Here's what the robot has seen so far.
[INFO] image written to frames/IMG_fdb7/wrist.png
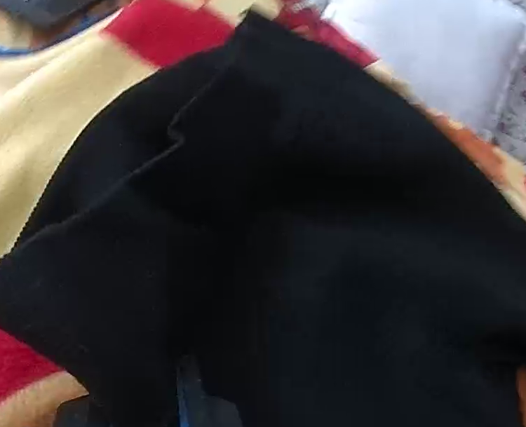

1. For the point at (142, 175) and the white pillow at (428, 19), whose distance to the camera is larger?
white pillow at (428, 19)
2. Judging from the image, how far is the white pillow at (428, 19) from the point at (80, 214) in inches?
28.8
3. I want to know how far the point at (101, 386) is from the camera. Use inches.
3.6
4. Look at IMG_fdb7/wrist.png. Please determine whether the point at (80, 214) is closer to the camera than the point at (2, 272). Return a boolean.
False
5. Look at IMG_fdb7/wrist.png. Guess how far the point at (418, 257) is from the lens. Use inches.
8.3
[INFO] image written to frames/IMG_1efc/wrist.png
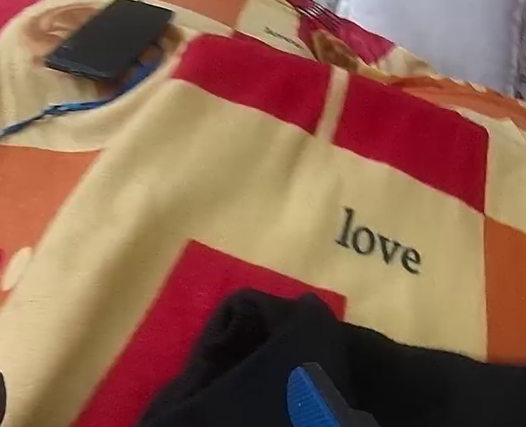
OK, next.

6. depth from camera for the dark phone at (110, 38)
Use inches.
15.3
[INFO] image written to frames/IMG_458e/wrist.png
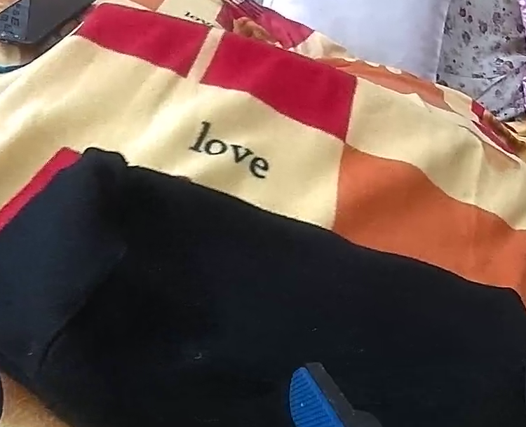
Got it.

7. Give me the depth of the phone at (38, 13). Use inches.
16.2
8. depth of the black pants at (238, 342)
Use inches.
6.5
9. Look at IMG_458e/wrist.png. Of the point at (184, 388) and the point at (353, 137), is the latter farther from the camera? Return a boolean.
True
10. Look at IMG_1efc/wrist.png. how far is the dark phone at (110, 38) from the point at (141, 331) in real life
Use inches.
12.9
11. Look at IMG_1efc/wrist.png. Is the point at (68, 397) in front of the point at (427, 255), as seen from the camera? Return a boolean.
True
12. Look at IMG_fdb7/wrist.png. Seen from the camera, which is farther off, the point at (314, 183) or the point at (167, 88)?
point at (314, 183)
